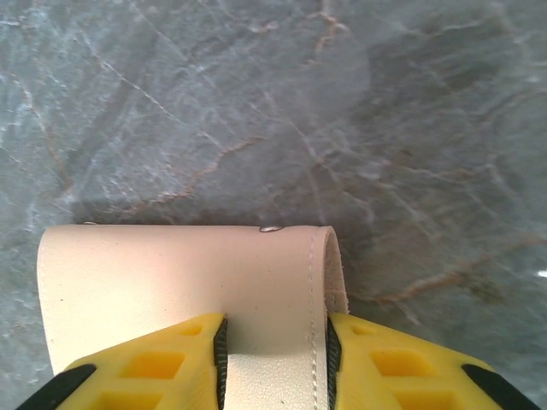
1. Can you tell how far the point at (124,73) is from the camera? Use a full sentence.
Seen from the camera, the point at (124,73) lies at a depth of 3.9 in.
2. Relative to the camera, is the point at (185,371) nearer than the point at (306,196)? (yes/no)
Yes
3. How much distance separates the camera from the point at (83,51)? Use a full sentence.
The point at (83,51) lies at roughly 4.0 in from the camera.
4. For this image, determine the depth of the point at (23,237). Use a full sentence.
The distance between the lens and the point at (23,237) is 5.8 in.
